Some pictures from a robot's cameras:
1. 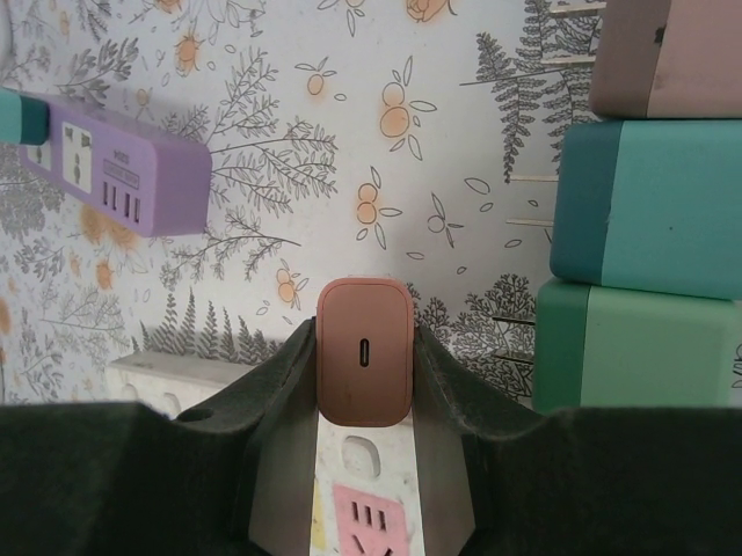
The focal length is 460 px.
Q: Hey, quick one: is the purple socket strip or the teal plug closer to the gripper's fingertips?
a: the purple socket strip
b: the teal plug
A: a: the purple socket strip
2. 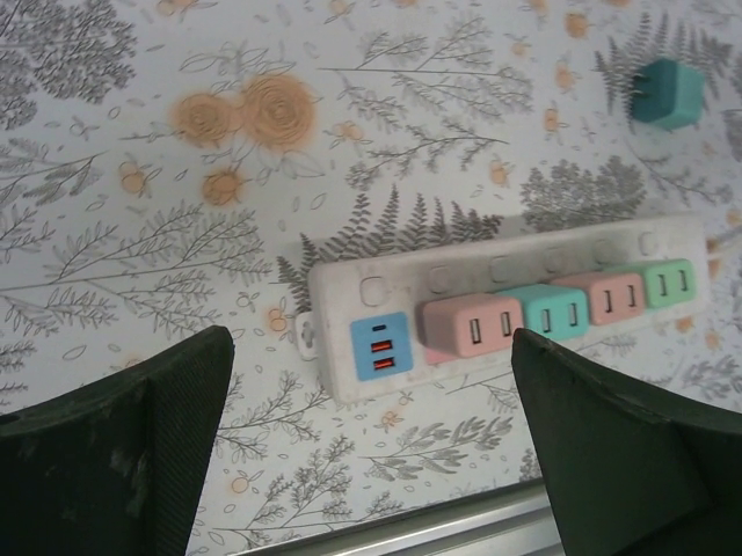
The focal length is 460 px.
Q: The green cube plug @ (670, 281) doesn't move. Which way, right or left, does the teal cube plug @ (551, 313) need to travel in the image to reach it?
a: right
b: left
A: a: right
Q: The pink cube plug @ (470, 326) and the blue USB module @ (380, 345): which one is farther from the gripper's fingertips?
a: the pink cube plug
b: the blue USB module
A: b: the blue USB module
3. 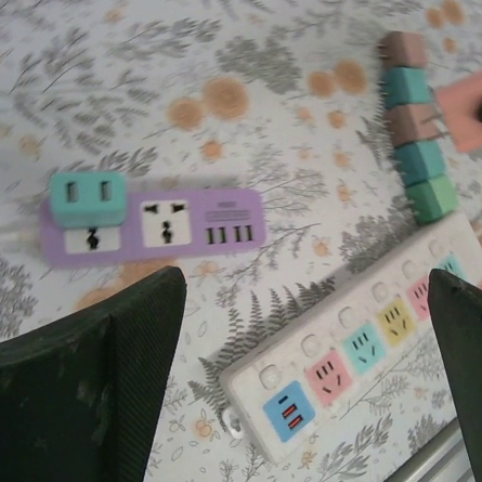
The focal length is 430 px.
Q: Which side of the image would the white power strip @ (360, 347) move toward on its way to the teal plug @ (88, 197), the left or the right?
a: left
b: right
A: a: left
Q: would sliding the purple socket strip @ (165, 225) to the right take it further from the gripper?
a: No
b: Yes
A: a: No
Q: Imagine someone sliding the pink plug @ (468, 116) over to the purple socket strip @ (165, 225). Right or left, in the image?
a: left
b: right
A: a: left
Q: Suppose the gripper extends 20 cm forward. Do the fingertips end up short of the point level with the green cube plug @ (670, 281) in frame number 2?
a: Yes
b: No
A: b: No
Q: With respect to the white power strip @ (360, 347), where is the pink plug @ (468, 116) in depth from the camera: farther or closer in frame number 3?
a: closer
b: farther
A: a: closer
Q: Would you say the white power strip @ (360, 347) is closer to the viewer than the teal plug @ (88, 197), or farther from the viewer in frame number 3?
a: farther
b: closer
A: a: farther
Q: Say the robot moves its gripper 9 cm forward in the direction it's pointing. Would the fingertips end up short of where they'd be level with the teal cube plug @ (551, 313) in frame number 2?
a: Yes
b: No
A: b: No
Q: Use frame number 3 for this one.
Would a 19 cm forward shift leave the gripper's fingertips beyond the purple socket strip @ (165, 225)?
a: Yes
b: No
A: a: Yes
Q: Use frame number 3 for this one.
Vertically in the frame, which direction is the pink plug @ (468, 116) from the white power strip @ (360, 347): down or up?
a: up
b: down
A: a: up
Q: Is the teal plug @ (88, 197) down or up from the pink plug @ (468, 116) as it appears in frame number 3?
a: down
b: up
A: a: down
